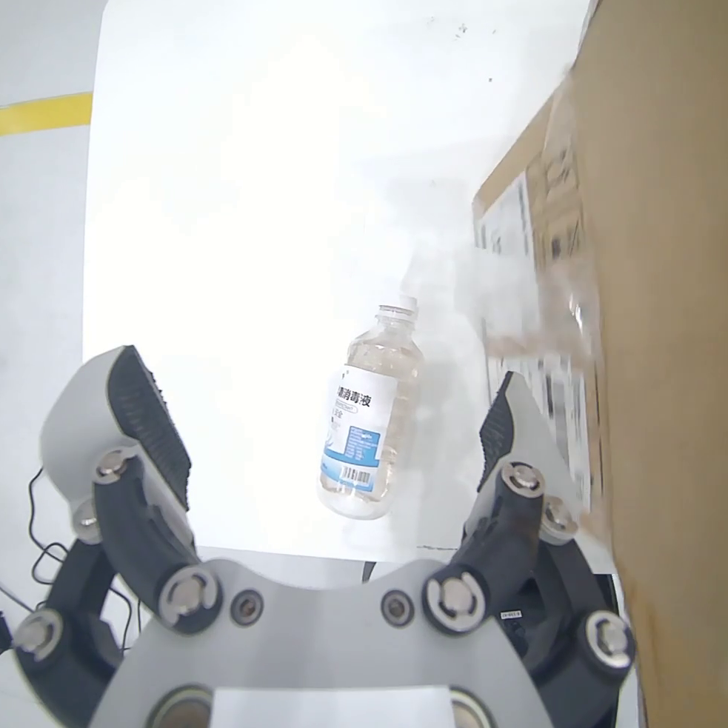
Tell me if the bottle seen at 377,394 would slide into a 1in opening without touching the sides. Answer: No.
Please, the length of the bottle seen at 377,394, in inches? Answer: 7.0in.
